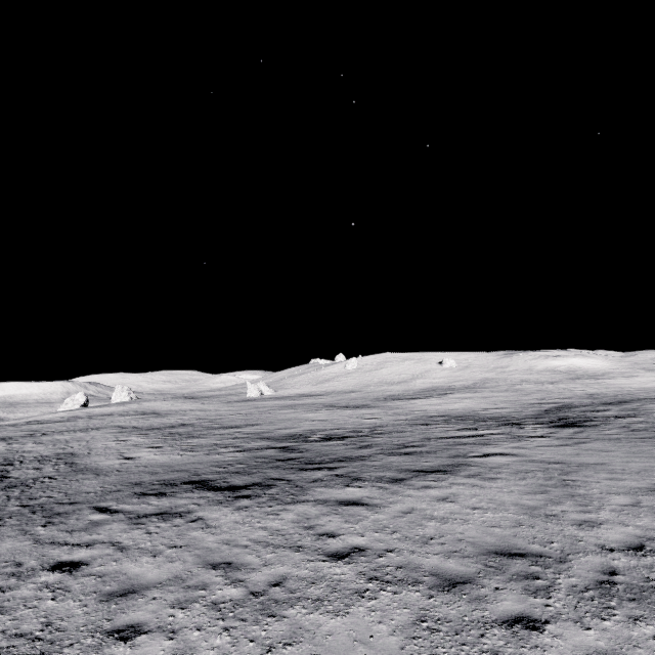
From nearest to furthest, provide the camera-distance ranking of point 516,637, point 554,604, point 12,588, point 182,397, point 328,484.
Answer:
1. point 516,637
2. point 554,604
3. point 12,588
4. point 328,484
5. point 182,397

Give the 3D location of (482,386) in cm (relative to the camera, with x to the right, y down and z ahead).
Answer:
(2481, 942, 5241)

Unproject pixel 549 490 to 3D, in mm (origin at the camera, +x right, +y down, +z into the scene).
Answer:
(6459, 4759, 9547)

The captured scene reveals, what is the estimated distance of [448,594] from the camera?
535 centimetres

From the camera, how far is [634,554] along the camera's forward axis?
6.14m

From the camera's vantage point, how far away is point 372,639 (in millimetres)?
4512

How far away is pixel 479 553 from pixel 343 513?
139 inches

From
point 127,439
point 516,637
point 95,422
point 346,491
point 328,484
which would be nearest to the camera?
point 516,637

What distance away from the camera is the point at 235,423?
31438 mm

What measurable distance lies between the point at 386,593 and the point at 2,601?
6789mm

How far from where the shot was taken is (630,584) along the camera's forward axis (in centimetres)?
530

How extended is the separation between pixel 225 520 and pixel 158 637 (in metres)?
4.12

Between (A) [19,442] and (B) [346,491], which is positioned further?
(A) [19,442]

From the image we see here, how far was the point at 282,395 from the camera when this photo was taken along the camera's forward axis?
6450 cm

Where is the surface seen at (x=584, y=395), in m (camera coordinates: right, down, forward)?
(28.74, 7.60, 36.56)

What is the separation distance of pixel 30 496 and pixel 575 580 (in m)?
16.3

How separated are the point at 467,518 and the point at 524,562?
201 centimetres

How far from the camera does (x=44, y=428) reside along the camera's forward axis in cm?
3369

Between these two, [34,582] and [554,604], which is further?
[34,582]

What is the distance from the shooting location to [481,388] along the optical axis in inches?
1964

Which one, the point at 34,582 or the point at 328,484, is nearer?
the point at 34,582

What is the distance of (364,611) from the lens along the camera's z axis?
5.07 m

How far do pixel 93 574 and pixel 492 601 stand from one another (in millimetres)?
7409
